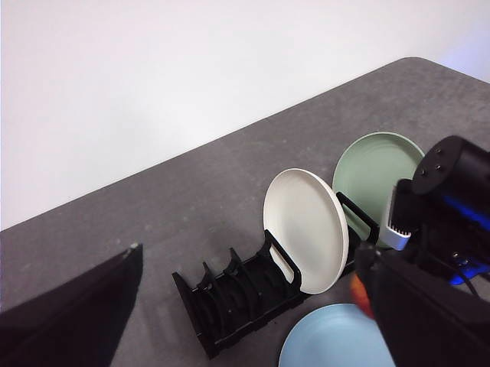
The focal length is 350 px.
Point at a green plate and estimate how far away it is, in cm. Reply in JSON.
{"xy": [380, 158], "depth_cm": 61.7}
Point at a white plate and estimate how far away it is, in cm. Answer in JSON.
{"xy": [303, 213], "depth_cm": 57.5}
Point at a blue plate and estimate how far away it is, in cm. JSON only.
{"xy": [335, 336], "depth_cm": 52.1}
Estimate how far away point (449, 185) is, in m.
0.29
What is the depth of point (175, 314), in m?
0.59
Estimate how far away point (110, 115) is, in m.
0.77
